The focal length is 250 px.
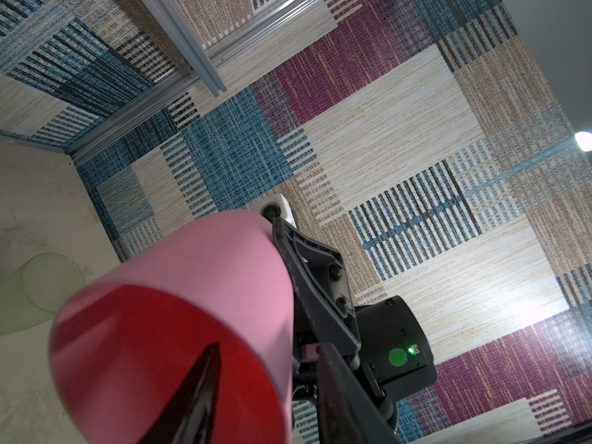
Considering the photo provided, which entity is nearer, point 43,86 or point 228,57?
point 43,86

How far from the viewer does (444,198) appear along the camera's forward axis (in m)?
0.541

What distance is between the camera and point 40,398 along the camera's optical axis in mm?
301

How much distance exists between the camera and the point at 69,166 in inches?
19.59

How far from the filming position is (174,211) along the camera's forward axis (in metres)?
0.566

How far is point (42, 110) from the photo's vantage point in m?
0.410

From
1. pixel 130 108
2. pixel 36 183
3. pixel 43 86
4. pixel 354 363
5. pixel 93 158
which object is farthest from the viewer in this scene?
pixel 93 158

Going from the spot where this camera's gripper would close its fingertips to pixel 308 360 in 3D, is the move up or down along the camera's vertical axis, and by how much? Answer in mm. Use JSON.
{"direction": "down", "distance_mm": 36}

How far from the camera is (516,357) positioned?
1.878ft

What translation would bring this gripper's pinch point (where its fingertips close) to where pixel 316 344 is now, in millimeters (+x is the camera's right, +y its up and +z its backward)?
(24, -26, -72)

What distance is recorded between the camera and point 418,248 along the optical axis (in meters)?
0.553

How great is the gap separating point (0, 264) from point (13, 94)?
262 mm

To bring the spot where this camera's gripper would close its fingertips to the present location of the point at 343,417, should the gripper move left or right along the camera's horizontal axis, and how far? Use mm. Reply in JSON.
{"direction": "right", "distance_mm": 24}

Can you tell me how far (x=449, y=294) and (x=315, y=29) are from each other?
23.32 inches

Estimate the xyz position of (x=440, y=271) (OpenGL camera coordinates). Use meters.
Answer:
(0.295, -0.094, -0.555)

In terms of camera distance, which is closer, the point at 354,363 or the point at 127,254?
the point at 354,363

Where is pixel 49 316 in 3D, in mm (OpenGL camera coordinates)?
(-309, -111, -280)

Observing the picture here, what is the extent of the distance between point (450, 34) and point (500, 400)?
27.98 inches

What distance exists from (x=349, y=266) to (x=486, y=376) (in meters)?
0.353

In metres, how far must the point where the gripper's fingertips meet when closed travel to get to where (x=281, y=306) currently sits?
0.020

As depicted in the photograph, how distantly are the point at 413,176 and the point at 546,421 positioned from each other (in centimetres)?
54.7

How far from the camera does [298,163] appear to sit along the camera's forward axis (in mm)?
546

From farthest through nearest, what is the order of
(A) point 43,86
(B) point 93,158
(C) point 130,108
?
(B) point 93,158 → (C) point 130,108 → (A) point 43,86

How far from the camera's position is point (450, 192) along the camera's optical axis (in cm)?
54.0

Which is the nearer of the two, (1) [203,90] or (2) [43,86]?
(2) [43,86]

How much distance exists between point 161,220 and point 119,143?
0.666 feet

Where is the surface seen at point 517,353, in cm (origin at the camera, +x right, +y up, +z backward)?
(44.7, -25.0, -57.1)
